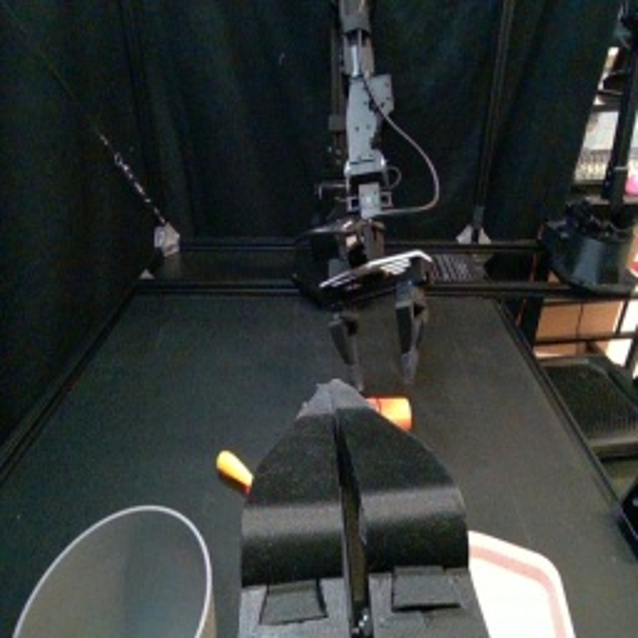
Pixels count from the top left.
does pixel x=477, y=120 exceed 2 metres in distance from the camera No
